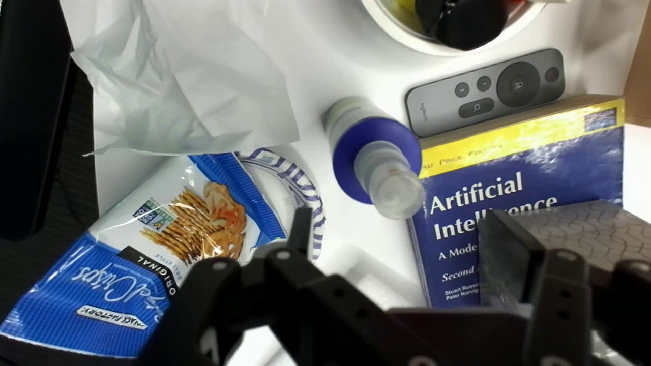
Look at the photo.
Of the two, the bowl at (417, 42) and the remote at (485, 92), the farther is the remote.
